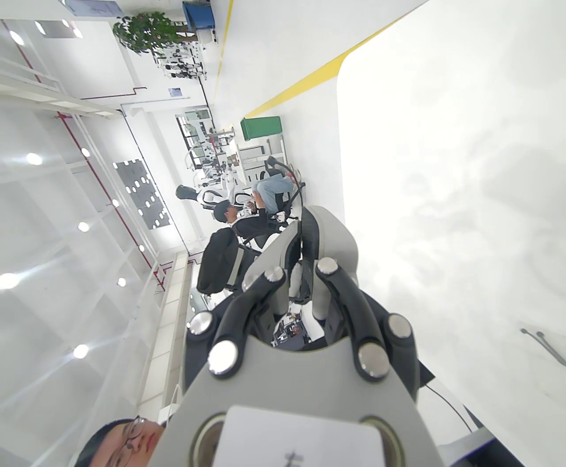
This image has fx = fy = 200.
Input: For this image, determine the depth of the surface at (135, 386). Round it.
Output: 4.66 metres.
Input: For this image, determine the depth of the surface at (409, 265). Round it.
Output: 0.36 metres.
Input: For this image, determine the depth of the surface at (441, 88). Round it.
Output: 0.24 metres.
Input: For this image, determine the depth of the surface at (391, 57). Round it.
Output: 0.28 metres.
